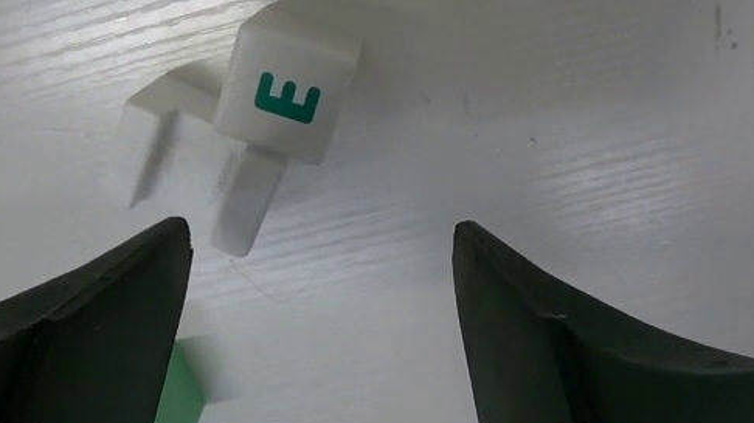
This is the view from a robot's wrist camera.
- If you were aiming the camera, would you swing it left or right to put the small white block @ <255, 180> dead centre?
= left
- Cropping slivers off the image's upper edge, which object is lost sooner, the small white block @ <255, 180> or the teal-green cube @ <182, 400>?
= the small white block
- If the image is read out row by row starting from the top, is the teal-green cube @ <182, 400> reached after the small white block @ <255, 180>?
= yes
